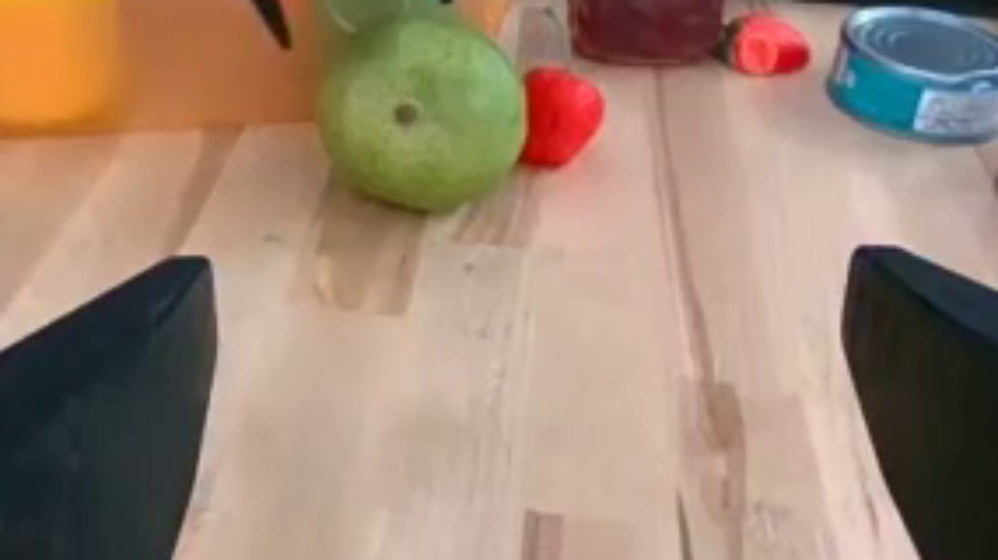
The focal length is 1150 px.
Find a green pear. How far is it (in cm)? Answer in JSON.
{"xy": [421, 99], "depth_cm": 41.4}
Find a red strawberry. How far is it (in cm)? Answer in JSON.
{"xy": [562, 92], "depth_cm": 48.2}
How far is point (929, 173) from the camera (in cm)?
50.0
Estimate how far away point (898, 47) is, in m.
0.538
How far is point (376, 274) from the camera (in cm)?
41.3
